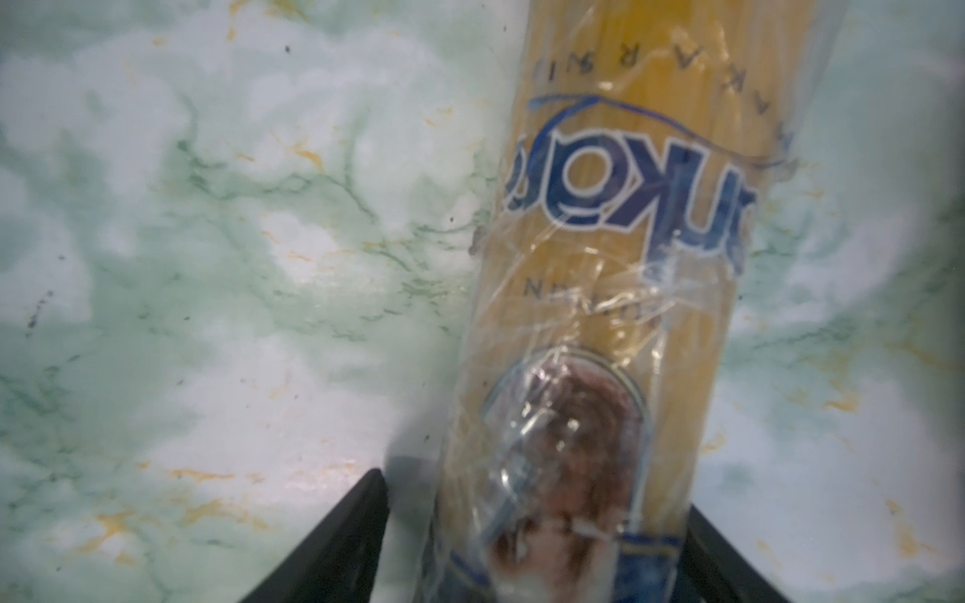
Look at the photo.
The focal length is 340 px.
How much should the hand move in the plane at right angles to the fingers to point right at the yellow package at [665, 93] in centimeters? Answer: 2.8 centimetres to the right and 9.1 centimetres up.
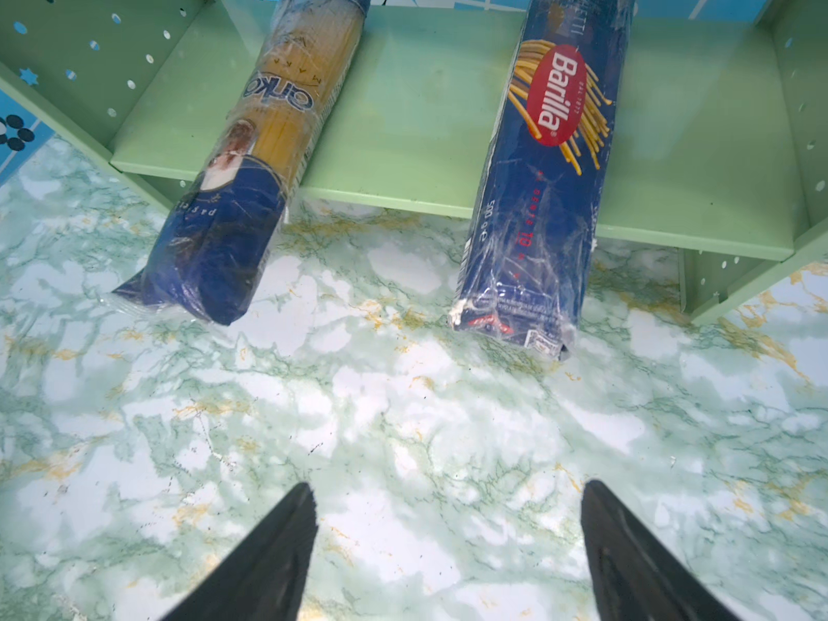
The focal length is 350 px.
How much should the hand move in the plane at right angles to the fingers to point right at the Barilla pack at [530, 244] in centimeters? Answer: 4.4 centimetres to the right and 3.7 centimetres up.
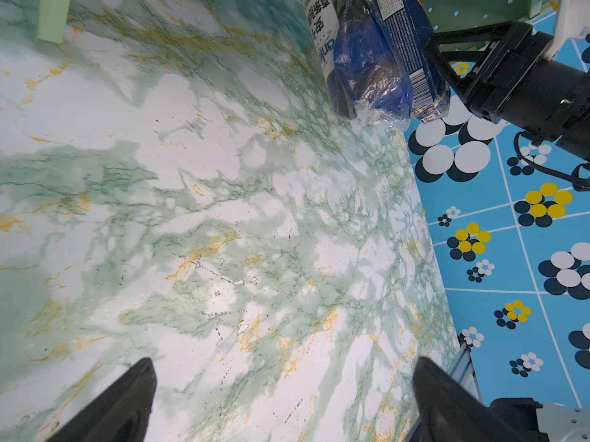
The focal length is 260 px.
How much should the hand move in the plane at right angles to the fingers to point right at the white label at [325, 45] in centimeters? Answer: 3.1 centimetres to the right and 10.7 centimetres up.
